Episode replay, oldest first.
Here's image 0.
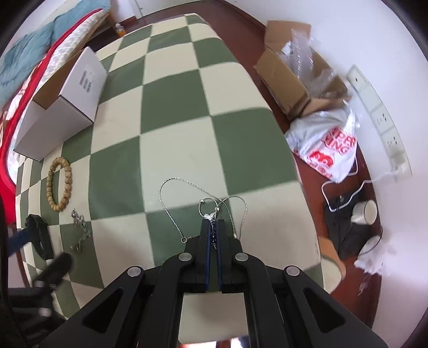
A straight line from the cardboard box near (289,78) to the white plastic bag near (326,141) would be 25.3 centimeters long.
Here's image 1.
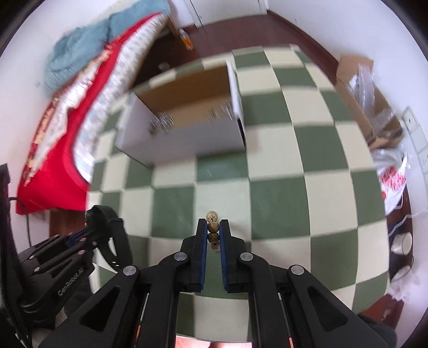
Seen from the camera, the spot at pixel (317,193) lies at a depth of 17.6 centimeters.
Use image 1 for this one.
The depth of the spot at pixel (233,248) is 8.6 centimeters.
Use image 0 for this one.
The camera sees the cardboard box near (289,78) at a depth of 44.3 centimeters.
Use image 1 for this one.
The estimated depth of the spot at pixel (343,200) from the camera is 16.2 centimeters.
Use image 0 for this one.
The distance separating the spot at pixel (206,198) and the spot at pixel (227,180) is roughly 2.3 centimeters.
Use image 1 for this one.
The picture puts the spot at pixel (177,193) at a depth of 23.3 centimeters.
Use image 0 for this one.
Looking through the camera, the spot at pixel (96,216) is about 13.8 centimeters away.
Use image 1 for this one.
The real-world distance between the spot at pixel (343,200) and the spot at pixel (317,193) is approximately 4.0 centimeters.
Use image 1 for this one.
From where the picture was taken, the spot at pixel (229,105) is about 25.2 centimeters away.
